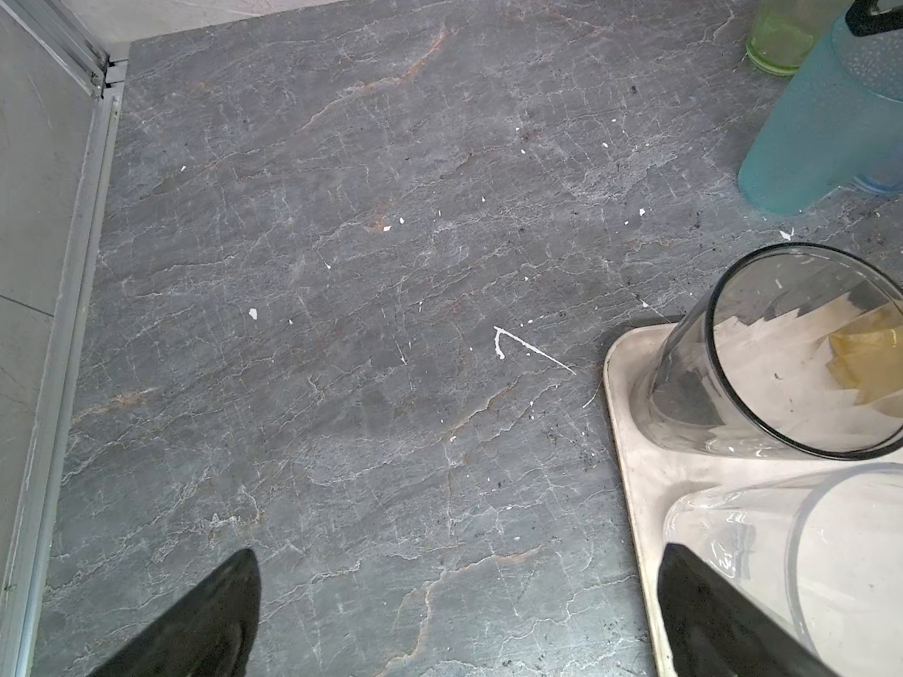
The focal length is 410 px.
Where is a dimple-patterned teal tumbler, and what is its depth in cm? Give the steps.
Pixel: (872, 85)
Edge pixels: (812, 50), (889, 150)
Size in the image = sqrt((889 - 812)^2 + (150 - 50)^2) = 126 px
Physical size: about 7.3 cm
Distance from the camera = focal length * physical size / size in the image = 410 * 7.3 / 126 = 23.8 cm
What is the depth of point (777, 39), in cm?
34.9
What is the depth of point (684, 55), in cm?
38.6
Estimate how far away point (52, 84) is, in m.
0.436
